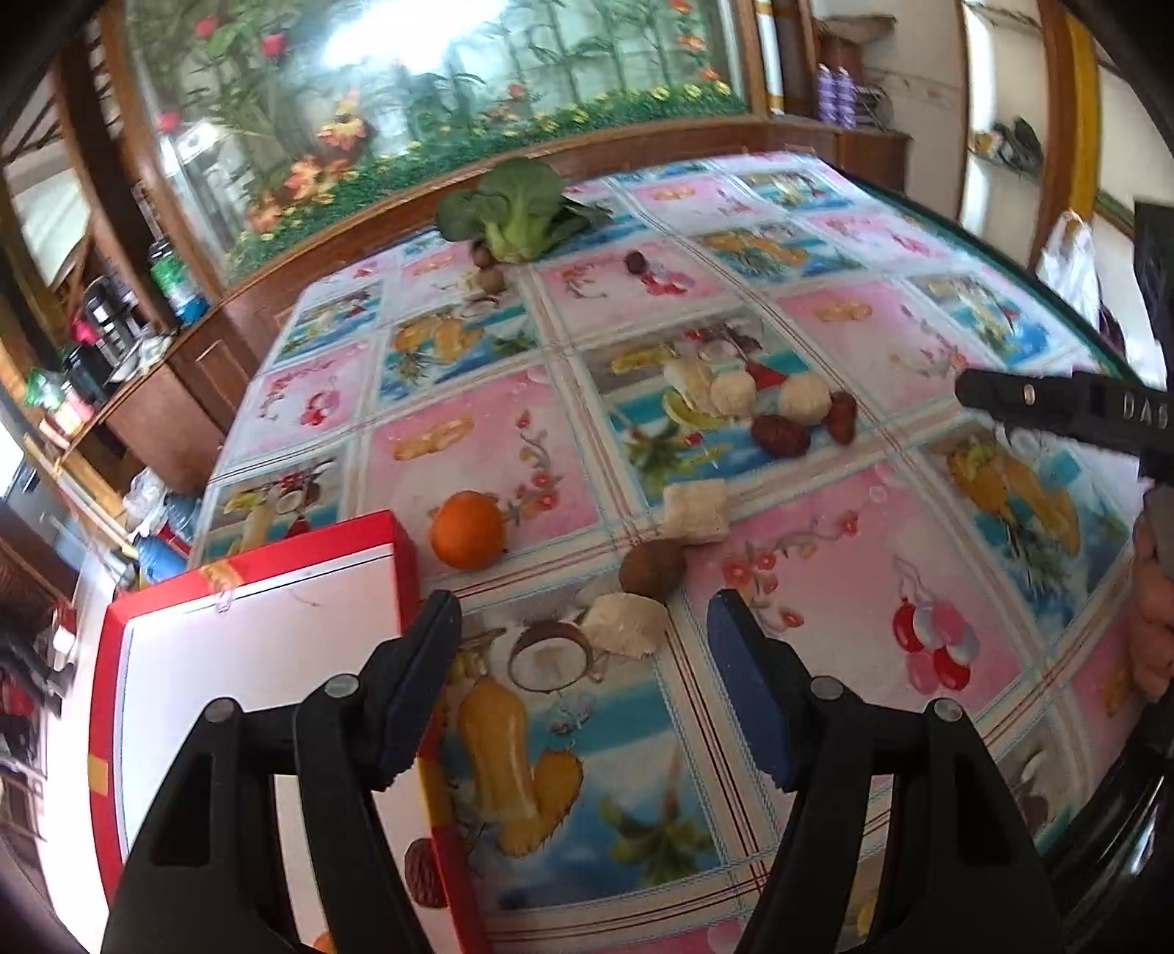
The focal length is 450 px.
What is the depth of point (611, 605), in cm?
14.8
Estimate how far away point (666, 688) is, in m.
0.149
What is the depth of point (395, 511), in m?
0.229
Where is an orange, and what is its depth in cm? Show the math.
Location: (467, 528)
Opposite edges: (467, 490), (467, 570)
Apparent size = 570 − 490 = 80 px
Actual size ≈ 3.4 cm
Distance = focal length × actual size ÷ apparent size = 450 × 3.4 ÷ 80 = 19.1 cm
